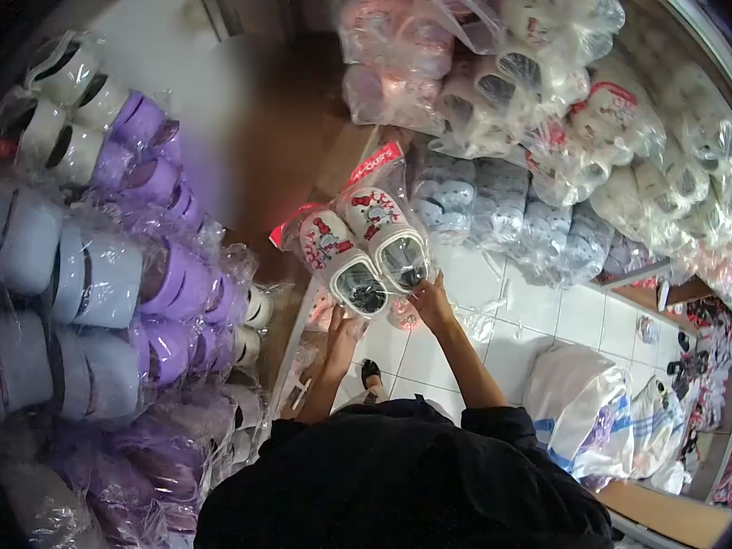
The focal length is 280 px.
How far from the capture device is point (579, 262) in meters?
0.93

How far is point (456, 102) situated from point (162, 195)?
592mm

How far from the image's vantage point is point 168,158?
1.164ft

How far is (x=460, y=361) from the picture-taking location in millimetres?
428

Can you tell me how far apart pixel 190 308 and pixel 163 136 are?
0.31m

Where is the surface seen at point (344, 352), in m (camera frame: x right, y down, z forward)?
(-0.036, 0.129, 0.455)

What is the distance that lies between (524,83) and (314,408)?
0.69 metres

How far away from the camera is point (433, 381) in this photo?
119.4 cm

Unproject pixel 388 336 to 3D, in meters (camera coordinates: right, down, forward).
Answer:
(0.103, 0.288, 1.281)

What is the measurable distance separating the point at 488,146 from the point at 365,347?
99.0 centimetres

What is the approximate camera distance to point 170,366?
235 millimetres

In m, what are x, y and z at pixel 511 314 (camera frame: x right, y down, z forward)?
(0.727, 0.199, 1.265)

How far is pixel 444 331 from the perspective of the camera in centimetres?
46.2

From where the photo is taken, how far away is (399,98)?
1.717ft

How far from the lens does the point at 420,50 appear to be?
14.87 inches

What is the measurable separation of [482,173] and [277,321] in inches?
36.62

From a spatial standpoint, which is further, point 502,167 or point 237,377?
point 502,167

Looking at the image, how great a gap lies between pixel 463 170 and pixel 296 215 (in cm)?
79.1

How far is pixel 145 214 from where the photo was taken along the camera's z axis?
1.079 ft
